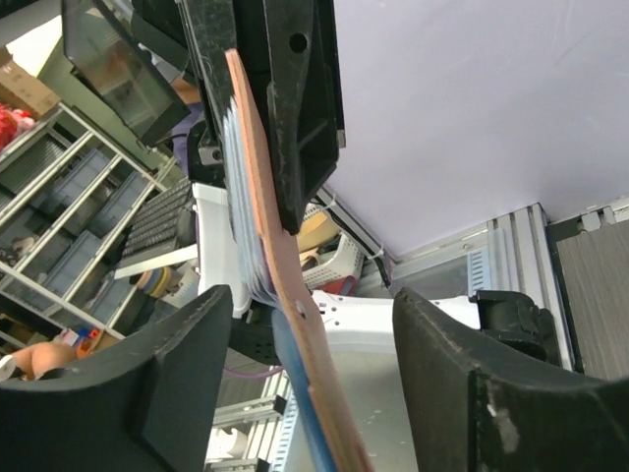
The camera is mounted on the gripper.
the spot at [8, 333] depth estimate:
3.64 m
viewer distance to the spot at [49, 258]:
3.39 m
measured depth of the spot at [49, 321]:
3.33 m
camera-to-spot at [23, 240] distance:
3.36 m
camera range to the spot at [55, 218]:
3.57 m
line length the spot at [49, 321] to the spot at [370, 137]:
3.53 m
